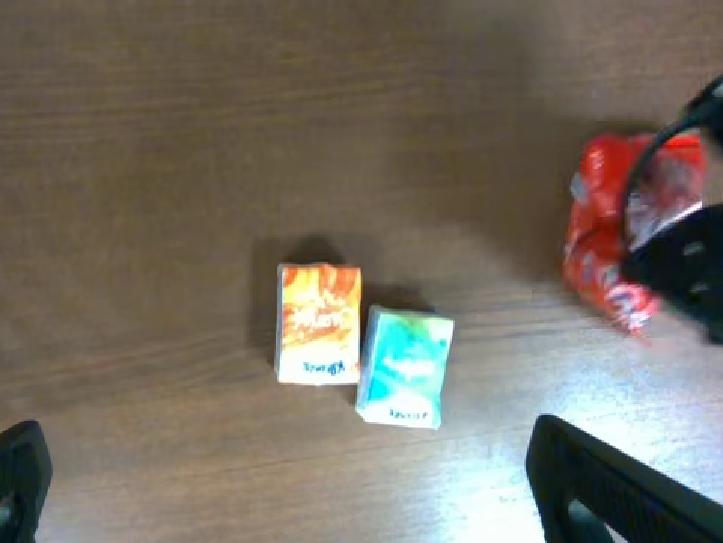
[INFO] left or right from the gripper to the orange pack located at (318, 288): right
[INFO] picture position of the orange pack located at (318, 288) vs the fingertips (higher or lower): higher
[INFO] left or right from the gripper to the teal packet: right
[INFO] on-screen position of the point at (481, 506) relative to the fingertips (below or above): below
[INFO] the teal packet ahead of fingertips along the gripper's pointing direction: 0.193 m
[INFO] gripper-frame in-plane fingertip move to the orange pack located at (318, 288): right: 0.016 m / down: 0.072 m
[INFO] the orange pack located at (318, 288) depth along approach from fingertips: 0.201 m
